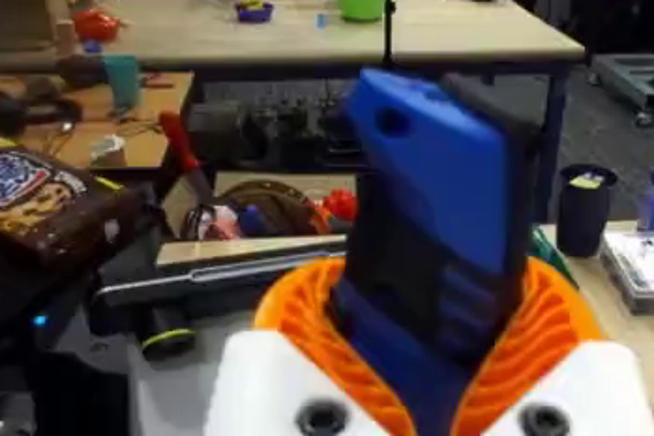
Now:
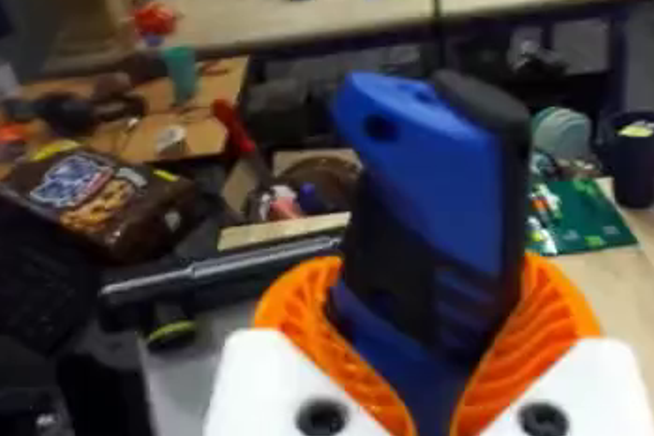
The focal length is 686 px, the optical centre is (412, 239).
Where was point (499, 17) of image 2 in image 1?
[445, 63]
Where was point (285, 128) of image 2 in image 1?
[222, 149]
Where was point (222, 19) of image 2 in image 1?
[166, 34]
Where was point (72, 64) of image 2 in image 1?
[1, 61]
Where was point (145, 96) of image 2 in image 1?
[80, 102]
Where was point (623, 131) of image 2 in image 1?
[571, 182]
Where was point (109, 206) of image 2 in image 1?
[43, 210]
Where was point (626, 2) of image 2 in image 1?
[566, 63]
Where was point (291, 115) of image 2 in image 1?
[228, 137]
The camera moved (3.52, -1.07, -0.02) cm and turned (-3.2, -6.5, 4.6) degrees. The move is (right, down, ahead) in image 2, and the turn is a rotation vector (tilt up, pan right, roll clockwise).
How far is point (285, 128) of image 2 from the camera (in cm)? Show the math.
Match in image 1: (222, 149)
Lens distortion: small
Without the rotation = (222, 149) rotated by (3.2, 6.5, -4.6) degrees = (294, 125)
Parallax in x = 294 - 285 = 9 px, too small to triangulate
Depth ~ 345.2 cm
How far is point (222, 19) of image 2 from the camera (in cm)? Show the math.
Match in image 1: (166, 34)
Lens distortion: small
Without the rotation = (166, 34) rotated by (3.2, 6.5, -4.6) degrees = (231, 17)
Parallax in x = 231 - 222 = 9 px, too small to triangulate
Depth ~ 278.9 cm
